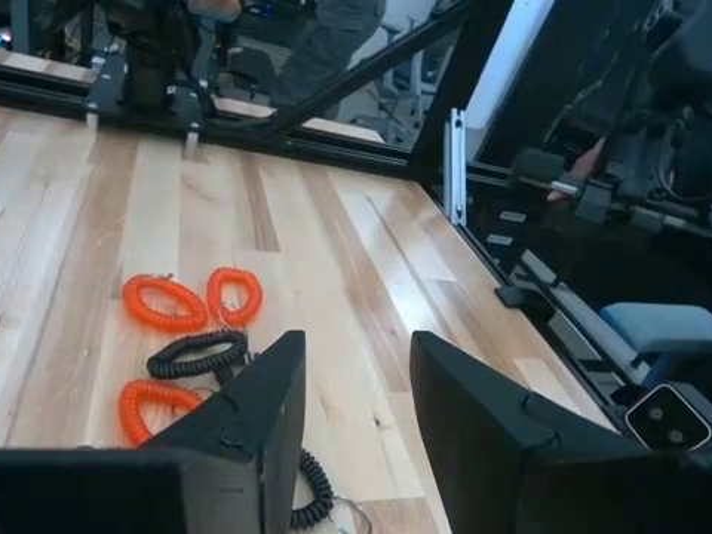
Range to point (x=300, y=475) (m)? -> 0.259 metres
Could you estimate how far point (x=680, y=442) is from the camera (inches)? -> 13.5 inches
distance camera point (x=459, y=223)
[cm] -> 61.9 centimetres
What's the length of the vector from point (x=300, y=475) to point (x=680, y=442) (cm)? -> 26.5 centimetres
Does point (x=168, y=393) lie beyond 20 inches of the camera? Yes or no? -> No
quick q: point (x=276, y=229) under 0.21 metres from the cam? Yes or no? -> No
